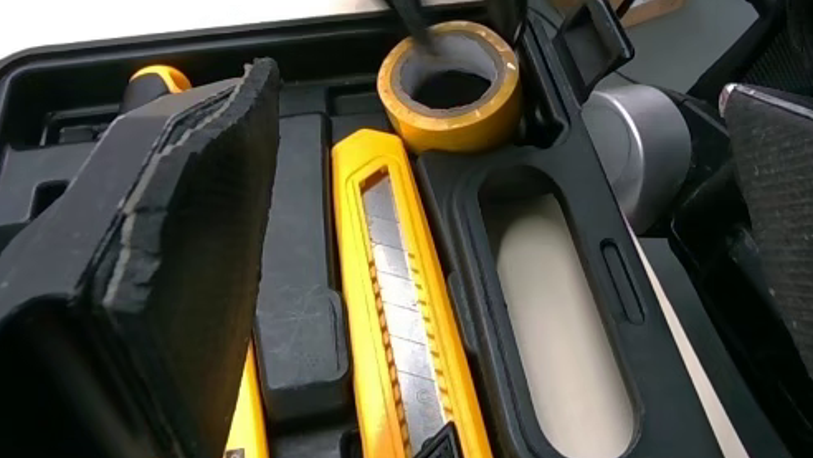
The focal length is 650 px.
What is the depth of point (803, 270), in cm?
8.0
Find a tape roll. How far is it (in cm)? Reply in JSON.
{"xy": [451, 98], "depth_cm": 23.6}
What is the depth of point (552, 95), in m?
0.227
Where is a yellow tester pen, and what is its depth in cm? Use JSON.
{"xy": [422, 429], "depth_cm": 16.9}
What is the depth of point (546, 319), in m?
0.194
